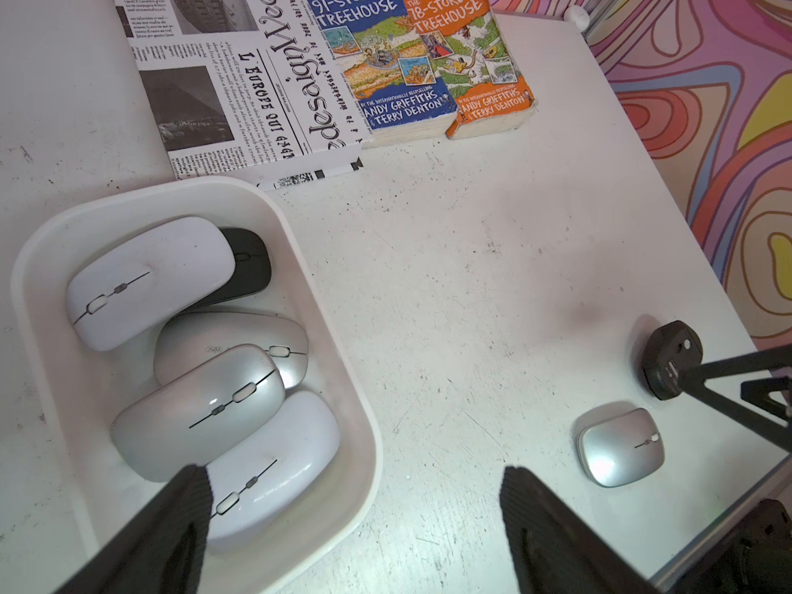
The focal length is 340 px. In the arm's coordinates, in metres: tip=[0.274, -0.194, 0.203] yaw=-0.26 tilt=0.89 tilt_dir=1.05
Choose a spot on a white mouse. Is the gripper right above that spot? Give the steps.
White mouse: at (259, 475)
Going straight down, the gripper lands at: (297, 459)
Gap right in the image ≈ -0.025 m
Gap up in the image ≈ -0.010 m
Image right, in the arm's axes = (cos(yaw), sin(yaw)) = (cos(-0.26), sin(-0.26)) = (0.966, -0.257)
Image up, in the arm's axes = (-sin(yaw), cos(yaw)) = (0.257, 0.966)
Move = gap right * image right + gap up * image up = -0.025 * (0.966, -0.257) + (-0.010) * (0.257, 0.966) = (-0.027, -0.003) m
Target = tip + move = (0.274, -0.194) + (-0.027, -0.003) = (0.247, -0.197) m
Distance to move = sqrt((-0.027)^2 + (-0.003)^2) = 0.027 m
Lined up (within 0.02 m)? 0.027 >= 0.02, so no
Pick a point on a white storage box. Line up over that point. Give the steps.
White storage box: at (88, 383)
Going straight down, the gripper lands at: (297, 459)
Gap right in the image ≈ -0.145 m
Gap up in the image ≈ 0.047 m
Image right, in the arm's axes = (cos(yaw), sin(yaw)) = (cos(-0.26), sin(-0.26)) = (0.966, -0.257)
Image up, in the arm's axes = (-sin(yaw), cos(yaw)) = (0.257, 0.966)
Move = gap right * image right + gap up * image up = -0.145 * (0.966, -0.257) + 0.047 * (0.257, 0.966) = (-0.128, 0.083) m
Target = tip + move = (0.274, -0.194) + (-0.128, 0.083) = (0.146, -0.111) m
Distance to move = sqrt((-0.128)^2 + 0.083^2) = 0.153 m
Already lined up (within 0.02 m)? 0.153 >= 0.02, so no
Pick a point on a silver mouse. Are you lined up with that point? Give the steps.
Silver mouse: at (619, 446)
Going straight down, the gripper lands at: (297, 459)
Gap right in the image ≈ 0.313 m
Gap up in the image ≈ 0.005 m
Image right, in the arm's axes = (cos(yaw), sin(yaw)) = (cos(-0.26), sin(-0.26)) = (0.966, -0.257)
Image up, in the arm's axes = (-sin(yaw), cos(yaw)) = (0.257, 0.966)
Move = gap right * image right + gap up * image up = 0.313 * (0.966, -0.257) + 0.005 * (0.257, 0.966) = (0.304, -0.076) m
Target = tip + move = (0.274, -0.194) + (0.304, -0.076) = (0.578, -0.270) m
Distance to move = sqrt(0.304^2 + (-0.076)^2) = 0.313 m
Lined up (within 0.02 m)? 0.313 >= 0.02, so no
